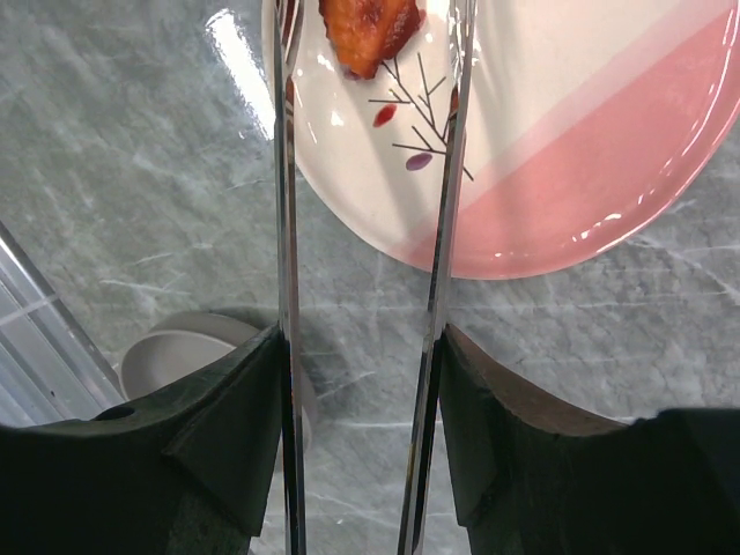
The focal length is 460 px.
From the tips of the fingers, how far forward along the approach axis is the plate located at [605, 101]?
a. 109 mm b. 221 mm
a.
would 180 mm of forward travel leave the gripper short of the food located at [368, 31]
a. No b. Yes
a.
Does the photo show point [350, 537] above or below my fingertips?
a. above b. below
b.
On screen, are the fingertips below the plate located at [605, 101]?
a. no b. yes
b.
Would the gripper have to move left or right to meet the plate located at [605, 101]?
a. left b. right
b.
